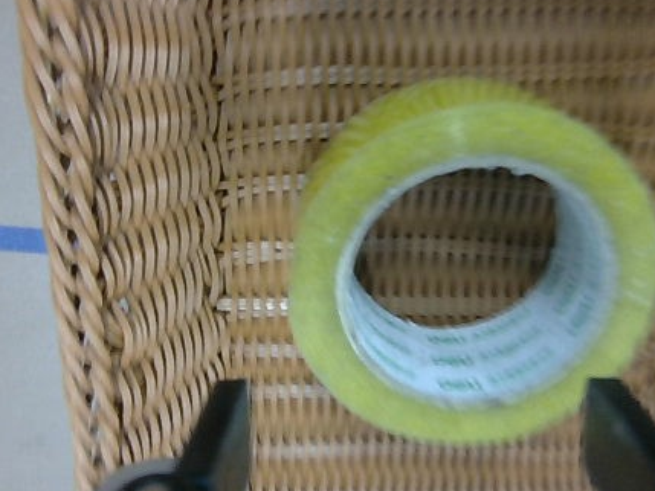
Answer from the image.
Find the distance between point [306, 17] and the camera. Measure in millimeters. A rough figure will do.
228 millimeters.
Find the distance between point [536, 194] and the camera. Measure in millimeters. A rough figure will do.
246 millimeters.
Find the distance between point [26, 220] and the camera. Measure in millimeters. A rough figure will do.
260 millimeters.
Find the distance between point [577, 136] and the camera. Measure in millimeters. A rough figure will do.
189 millimeters.
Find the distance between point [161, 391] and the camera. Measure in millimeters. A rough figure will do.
230 millimeters.
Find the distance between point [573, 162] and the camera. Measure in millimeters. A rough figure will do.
191 millimeters.
